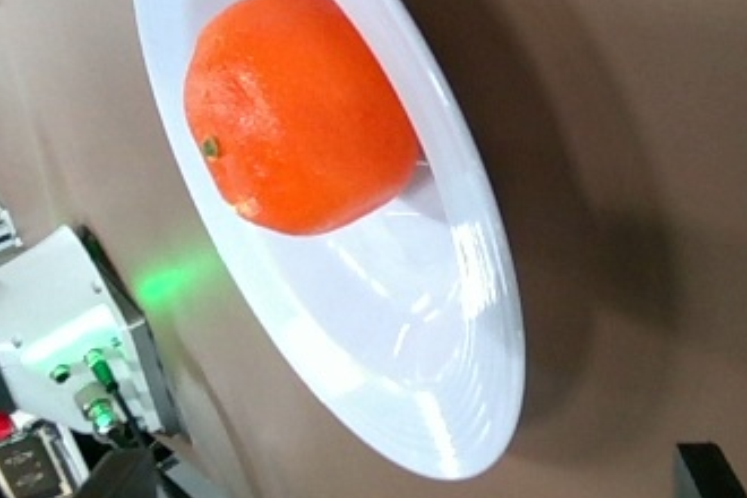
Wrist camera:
The in-plane displacement between the gripper axis and the orange amounts to 1.5 in to the left and 2.3 in up.
Projected onto the approach axis, the distance from the fingertips to the plate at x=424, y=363 comes to 4.9 in.
Along the tool axis, the orange sits beyond the tool tip by 3.3 in.
